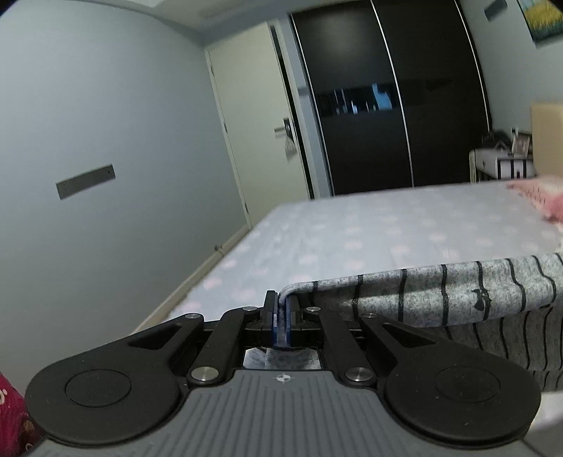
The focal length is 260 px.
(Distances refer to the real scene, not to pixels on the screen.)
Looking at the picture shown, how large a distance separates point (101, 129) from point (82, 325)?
1.153 meters

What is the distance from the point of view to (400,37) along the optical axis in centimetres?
169.8

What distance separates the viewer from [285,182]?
246.1 cm

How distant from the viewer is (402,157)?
2.185m

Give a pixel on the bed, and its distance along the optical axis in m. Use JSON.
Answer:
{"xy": [352, 228], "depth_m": 1.092}

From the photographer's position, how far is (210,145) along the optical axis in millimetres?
2285

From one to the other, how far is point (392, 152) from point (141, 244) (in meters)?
2.210

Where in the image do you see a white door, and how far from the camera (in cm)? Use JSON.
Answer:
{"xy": [260, 133], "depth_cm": 233.7}

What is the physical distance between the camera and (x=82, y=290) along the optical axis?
110.2cm

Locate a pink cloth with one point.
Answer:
(542, 197)

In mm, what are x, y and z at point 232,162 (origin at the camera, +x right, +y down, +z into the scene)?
(-522, -745, 2592)

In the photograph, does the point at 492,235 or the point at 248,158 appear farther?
the point at 248,158

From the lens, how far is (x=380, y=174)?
2.321m

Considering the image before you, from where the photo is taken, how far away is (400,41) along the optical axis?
1.721 metres

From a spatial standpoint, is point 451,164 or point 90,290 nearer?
point 90,290

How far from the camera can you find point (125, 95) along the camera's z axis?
1.362m

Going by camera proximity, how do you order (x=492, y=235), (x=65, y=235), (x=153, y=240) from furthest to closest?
1. (x=153, y=240)
2. (x=65, y=235)
3. (x=492, y=235)

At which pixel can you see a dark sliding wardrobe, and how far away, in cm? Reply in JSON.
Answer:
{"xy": [387, 105], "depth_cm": 203.9}

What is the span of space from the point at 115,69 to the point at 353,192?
7.571ft

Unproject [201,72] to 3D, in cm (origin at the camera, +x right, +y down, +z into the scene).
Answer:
(-79.9, -158.8, 211.7)

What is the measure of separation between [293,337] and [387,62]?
2558 mm

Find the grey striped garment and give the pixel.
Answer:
(457, 295)
